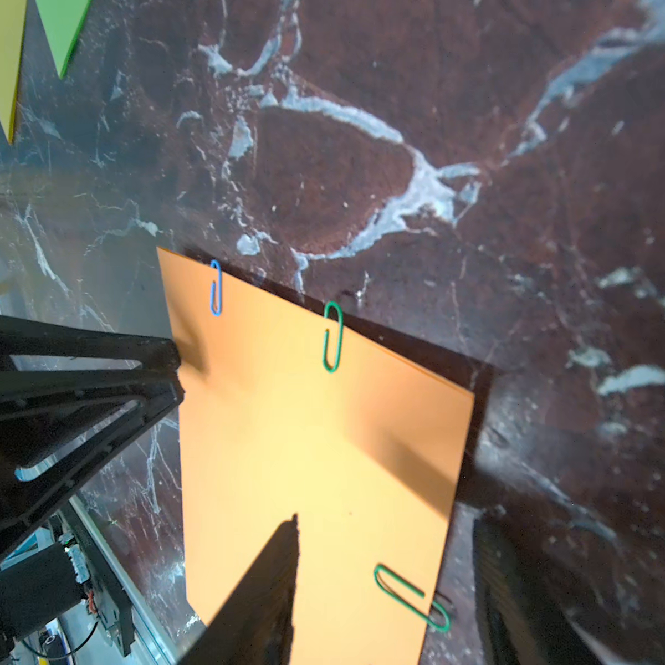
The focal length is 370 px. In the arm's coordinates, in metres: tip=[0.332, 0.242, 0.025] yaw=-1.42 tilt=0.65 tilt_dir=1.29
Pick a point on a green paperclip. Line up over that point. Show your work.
Green paperclip: at (412, 596)
Going straight down, the gripper lands at: (417, 507)
Error right in the image ~ -0.002 m
Error up in the image ~ -0.031 m
Image right, in the arm's axes = (cos(yaw), sin(yaw)) = (cos(-1.42), sin(-1.42)) = (0.150, -0.989)
Image up, in the arm's axes = (-sin(yaw), cos(yaw)) = (0.989, 0.150)
Move = error right * image right + error up * image up = -0.002 * (0.150, -0.989) + (-0.031) * (0.989, 0.150) = (-0.031, -0.003) m
Target = tip + move = (0.332, 0.242) + (-0.031, -0.003) = (0.301, 0.239) m
Distance to move = sqrt((-0.031)**2 + (-0.003)**2) = 0.031 m
Lined up already (within 0.02 m)? 0.031 >= 0.02, so no
